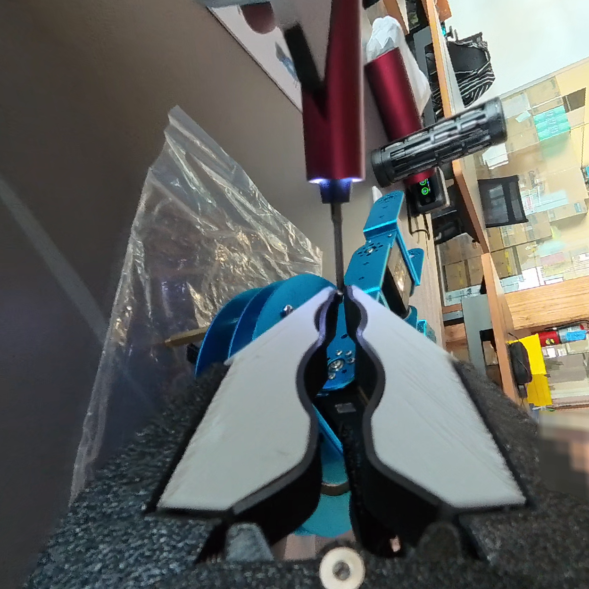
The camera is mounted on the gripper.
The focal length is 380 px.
Q1. Is the red case at (394, 105) less than 0.3 m from the camera? (yes/no)
A1. No.

Q2. Quick one: depth of the black bit holder at (437, 145)? Give it in meters.
A2. Roughly 0.515 m.

Q3. How far is the point at (155, 453) located from the point at (539, 157)? Give it in meters.
A3. Roughly 5.486 m.

Q4. Find the depth of the screwdriver at (332, 71). Give it in meters.
A4. Roughly 0.120 m.

Q5. How far away does the point at (104, 50) sit from the point where this was shot? Give it in meters.
A5. Roughly 0.223 m.

